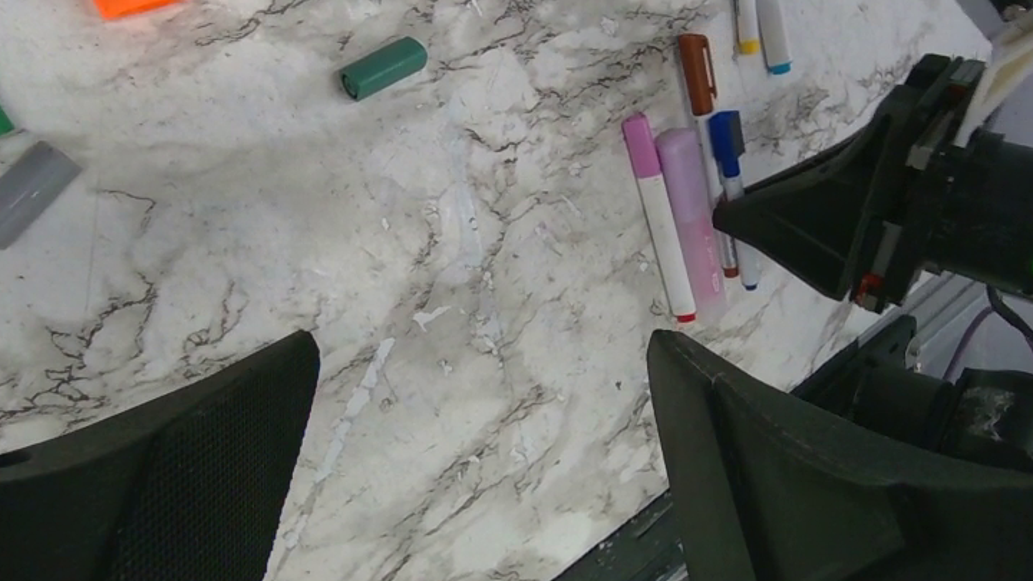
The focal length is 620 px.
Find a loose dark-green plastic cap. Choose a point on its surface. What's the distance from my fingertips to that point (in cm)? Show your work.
Where the fingertips would meet: at (481, 343), depth ≈ 14.9 cm
Loose dark-green plastic cap: at (383, 66), depth ≈ 21.9 cm
Forward = object depth - fingertip depth = 21.9 - 14.9 = 7.0 cm
Right of the fingertips ≈ -3.8 cm
Down from the fingertips ≈ -8.9 cm
Total distance = √(forward² + right² + down²) = √(7.0² + (-3.8)² + (-8.9)²) = 11.9 cm
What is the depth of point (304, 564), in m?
0.246
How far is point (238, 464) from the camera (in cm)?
10.4
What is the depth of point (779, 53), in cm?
35.8
